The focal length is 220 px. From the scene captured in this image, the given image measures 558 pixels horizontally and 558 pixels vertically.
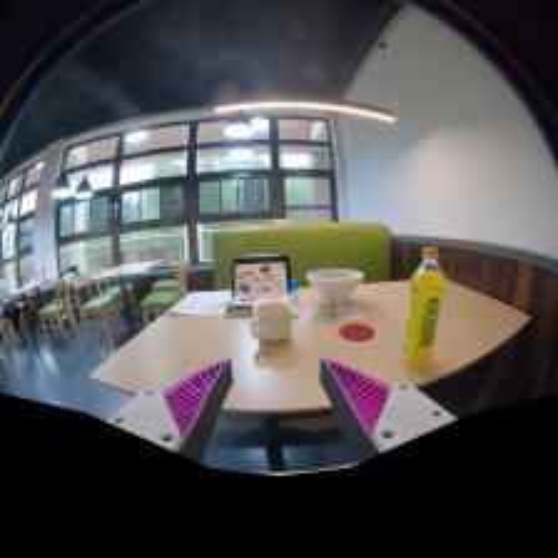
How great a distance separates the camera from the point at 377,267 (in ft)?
4.915

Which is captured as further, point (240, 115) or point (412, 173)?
point (240, 115)

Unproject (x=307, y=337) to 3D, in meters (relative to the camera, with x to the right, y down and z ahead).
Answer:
(0.065, 0.142, 0.503)

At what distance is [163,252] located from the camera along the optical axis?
297.2 cm

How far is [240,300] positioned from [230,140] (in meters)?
3.087

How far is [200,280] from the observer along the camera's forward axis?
9.758 feet

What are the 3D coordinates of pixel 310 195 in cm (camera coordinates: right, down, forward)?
(47.3, -131.0, 327.9)

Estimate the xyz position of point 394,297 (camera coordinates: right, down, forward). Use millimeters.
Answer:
(442, 77, 758)

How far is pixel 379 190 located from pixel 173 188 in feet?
9.366

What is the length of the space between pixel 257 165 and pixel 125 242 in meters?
2.428

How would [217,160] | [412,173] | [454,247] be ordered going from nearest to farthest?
[454,247], [412,173], [217,160]

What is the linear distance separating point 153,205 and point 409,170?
3355mm

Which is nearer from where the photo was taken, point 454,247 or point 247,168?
point 454,247

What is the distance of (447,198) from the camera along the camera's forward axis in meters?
1.069

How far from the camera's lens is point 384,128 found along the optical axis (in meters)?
1.599

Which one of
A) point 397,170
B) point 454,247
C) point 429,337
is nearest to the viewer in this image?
point 429,337

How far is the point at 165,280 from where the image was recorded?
2.764m

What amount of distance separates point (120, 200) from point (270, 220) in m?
2.526

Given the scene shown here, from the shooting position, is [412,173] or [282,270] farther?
[412,173]

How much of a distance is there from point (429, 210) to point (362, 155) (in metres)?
1.386

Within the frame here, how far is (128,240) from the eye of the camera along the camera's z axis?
109.48 inches

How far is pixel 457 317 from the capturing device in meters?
0.496

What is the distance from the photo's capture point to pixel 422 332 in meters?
0.316
